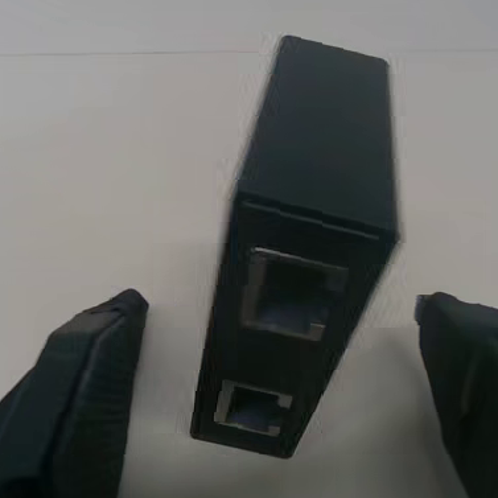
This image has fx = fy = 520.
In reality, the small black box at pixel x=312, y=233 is 2 cm wide.
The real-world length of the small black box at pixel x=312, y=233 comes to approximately 7 cm.
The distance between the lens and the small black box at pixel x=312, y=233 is 6 cm.
